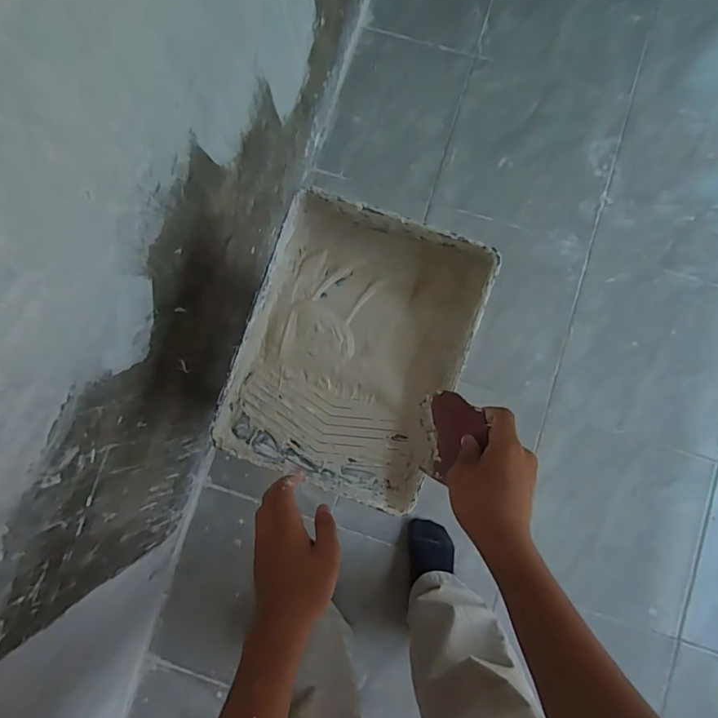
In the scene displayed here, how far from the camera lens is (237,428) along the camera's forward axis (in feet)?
2.001

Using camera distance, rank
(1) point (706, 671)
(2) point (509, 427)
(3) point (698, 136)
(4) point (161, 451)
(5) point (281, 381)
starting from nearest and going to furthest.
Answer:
(2) point (509, 427) < (5) point (281, 381) < (4) point (161, 451) < (1) point (706, 671) < (3) point (698, 136)

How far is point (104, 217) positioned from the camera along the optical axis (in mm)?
468

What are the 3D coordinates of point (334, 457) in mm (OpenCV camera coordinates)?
(-31, 128, 607)

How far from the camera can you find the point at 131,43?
0.428 metres

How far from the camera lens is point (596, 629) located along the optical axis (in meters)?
1.006

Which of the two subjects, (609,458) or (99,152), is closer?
(99,152)

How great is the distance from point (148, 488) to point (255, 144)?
61.2 centimetres

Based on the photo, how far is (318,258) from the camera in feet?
2.132

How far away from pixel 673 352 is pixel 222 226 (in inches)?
39.20

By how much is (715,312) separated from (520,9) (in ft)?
2.789

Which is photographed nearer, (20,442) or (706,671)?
(20,442)

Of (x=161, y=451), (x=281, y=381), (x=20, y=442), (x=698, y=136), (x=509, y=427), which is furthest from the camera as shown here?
(x=698, y=136)

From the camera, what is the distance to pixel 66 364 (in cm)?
48.4

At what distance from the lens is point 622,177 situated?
1.096m

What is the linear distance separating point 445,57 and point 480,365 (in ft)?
2.471

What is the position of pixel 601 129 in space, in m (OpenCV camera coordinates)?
(0.572, -0.542, 1.094)

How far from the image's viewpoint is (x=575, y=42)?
1.106 m

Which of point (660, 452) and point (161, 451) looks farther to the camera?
point (660, 452)

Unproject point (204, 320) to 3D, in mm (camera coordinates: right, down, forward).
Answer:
(-265, -67, 796)

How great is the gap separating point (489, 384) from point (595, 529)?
390mm

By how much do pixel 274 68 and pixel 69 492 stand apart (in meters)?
0.691

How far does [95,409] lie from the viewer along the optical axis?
0.567m
